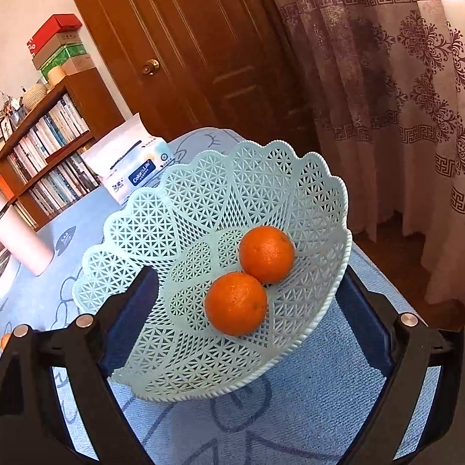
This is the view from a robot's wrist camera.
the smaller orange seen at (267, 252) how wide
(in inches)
1.4 in
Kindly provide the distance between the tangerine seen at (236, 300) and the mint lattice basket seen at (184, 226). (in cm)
11.1 cm
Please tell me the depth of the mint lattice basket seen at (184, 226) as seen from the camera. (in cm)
22.4 cm
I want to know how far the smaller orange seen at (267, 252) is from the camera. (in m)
0.153 m
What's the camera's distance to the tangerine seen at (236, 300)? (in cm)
13.0 cm
